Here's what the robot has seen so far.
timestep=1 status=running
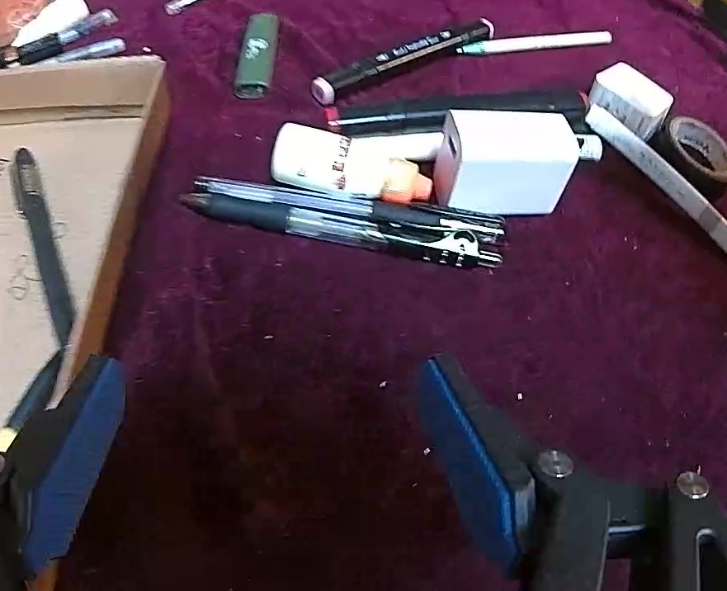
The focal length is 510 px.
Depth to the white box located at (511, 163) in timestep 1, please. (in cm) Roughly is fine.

around 20 cm

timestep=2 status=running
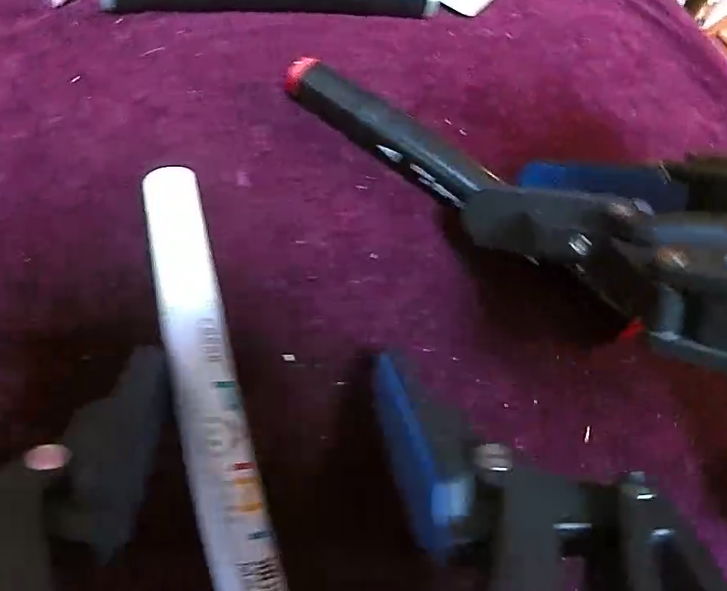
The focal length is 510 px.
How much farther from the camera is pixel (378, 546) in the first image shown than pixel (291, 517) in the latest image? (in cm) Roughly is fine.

4 cm

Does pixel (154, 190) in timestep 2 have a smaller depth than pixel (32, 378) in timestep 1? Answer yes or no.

yes

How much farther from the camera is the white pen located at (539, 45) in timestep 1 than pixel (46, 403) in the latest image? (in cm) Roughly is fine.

21 cm

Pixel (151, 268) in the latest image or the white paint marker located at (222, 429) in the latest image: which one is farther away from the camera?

pixel (151, 268) in the latest image

